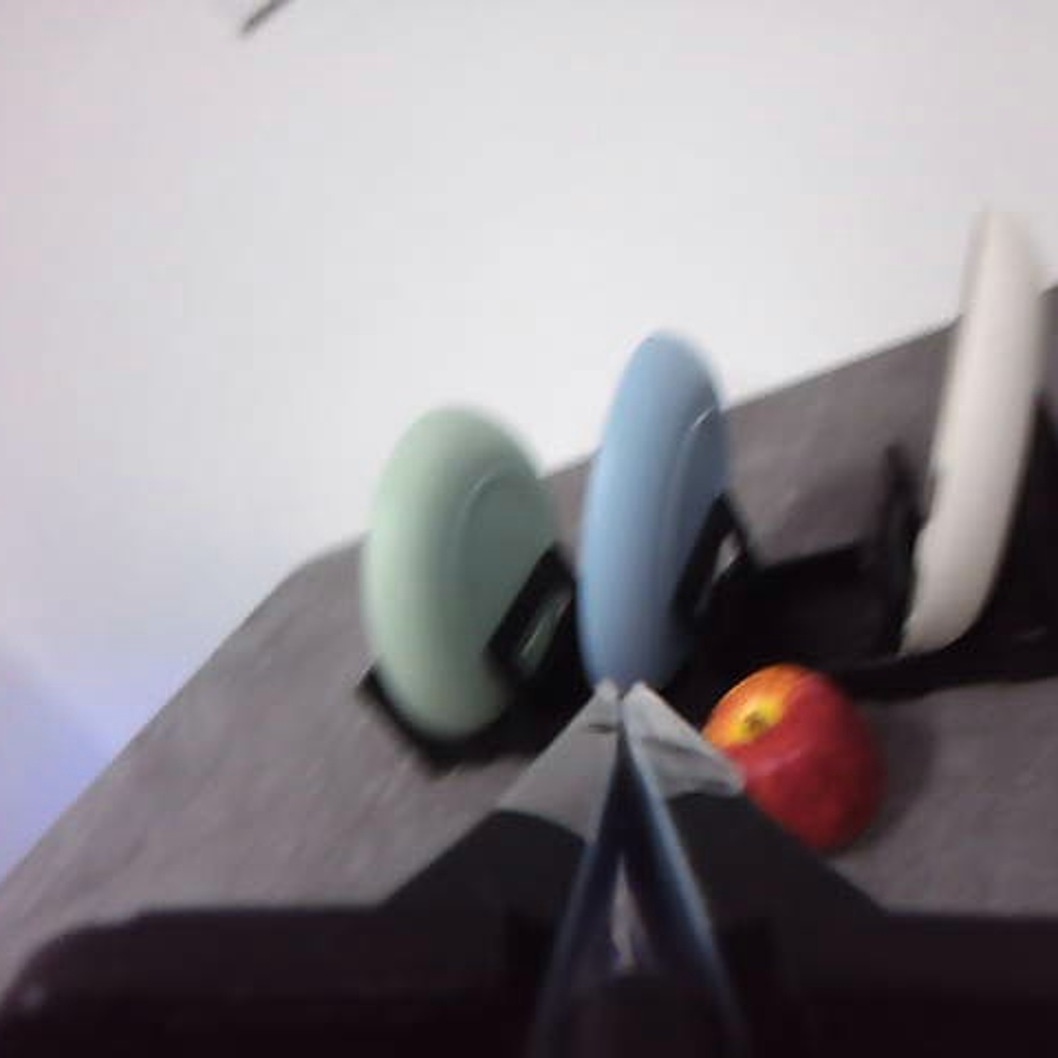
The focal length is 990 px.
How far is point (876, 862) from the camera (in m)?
0.40
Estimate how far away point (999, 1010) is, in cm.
5.4
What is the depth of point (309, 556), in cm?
112.8
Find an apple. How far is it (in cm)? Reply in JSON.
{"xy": [799, 743], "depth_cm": 38.5}
